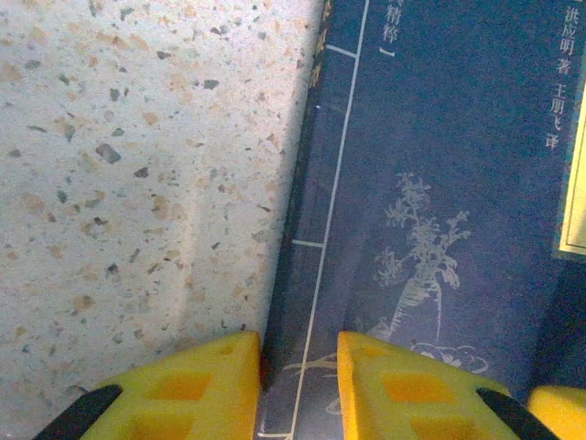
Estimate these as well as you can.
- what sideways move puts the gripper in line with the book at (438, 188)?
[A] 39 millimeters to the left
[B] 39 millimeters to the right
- B
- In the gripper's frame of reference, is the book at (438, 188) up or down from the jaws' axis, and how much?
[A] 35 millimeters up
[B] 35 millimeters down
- A
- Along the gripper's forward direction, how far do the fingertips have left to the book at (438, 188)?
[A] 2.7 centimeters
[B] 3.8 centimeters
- A
